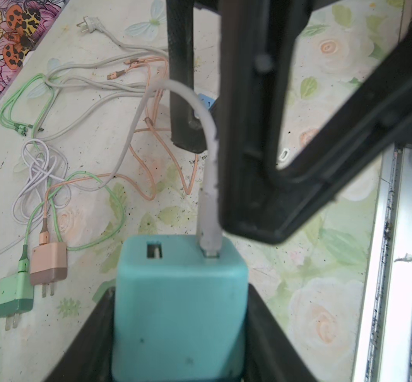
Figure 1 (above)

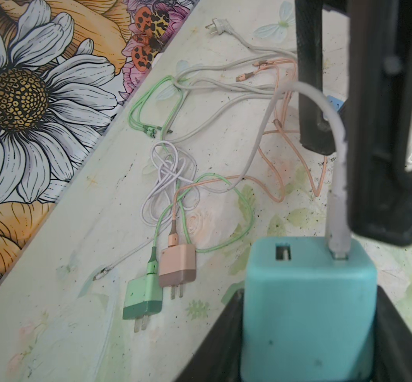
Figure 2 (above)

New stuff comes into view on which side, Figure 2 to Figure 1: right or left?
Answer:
right
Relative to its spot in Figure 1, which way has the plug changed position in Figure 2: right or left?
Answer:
right
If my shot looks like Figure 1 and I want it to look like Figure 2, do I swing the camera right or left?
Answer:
left
